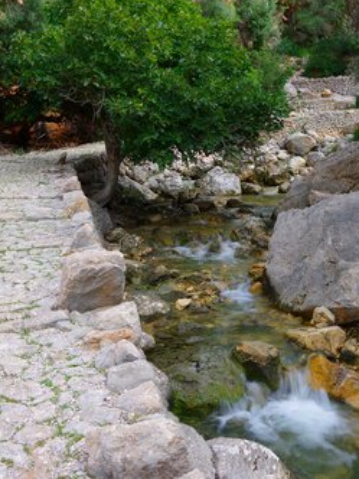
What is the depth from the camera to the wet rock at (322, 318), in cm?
780.1
